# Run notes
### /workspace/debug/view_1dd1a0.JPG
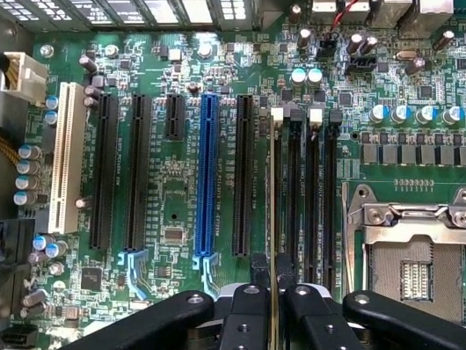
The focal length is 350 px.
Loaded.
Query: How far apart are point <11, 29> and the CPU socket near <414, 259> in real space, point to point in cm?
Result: 26.9
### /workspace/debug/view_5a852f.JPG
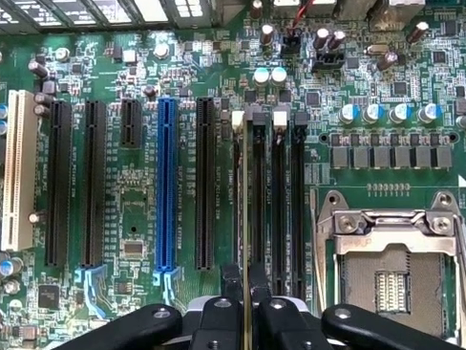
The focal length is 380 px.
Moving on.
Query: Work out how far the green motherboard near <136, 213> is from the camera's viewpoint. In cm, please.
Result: 20.3
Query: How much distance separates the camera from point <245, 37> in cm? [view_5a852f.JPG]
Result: 20.8
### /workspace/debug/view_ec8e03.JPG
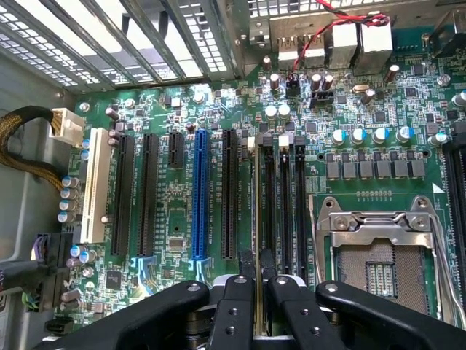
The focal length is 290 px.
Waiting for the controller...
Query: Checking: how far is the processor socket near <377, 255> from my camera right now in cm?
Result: 17.7
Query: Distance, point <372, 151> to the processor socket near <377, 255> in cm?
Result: 6.8
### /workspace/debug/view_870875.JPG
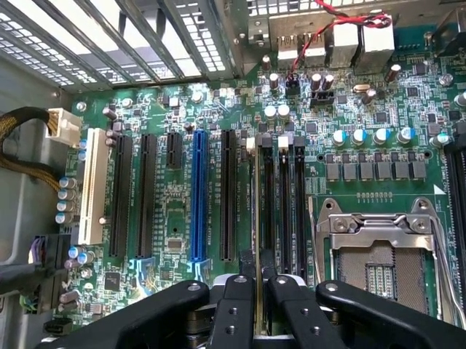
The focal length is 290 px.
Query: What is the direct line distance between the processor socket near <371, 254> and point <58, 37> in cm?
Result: 23.2
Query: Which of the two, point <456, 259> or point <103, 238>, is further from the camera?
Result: point <103, 238>
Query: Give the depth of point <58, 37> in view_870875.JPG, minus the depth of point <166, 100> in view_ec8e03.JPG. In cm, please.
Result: -5.5
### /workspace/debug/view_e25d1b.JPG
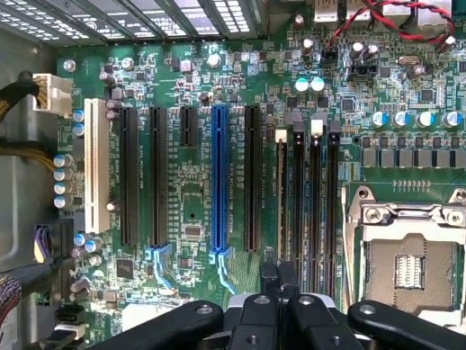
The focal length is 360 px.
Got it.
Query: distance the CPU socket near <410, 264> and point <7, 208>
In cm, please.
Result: 24.4
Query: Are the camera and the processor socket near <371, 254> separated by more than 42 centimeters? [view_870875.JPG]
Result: No
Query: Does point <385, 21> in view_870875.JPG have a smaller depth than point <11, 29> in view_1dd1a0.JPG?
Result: Yes
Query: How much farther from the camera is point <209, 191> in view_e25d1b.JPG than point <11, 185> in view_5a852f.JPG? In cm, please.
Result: 3.8
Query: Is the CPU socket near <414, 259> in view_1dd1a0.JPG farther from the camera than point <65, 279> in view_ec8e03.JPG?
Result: No
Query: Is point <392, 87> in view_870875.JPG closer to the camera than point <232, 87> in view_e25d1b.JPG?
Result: Yes
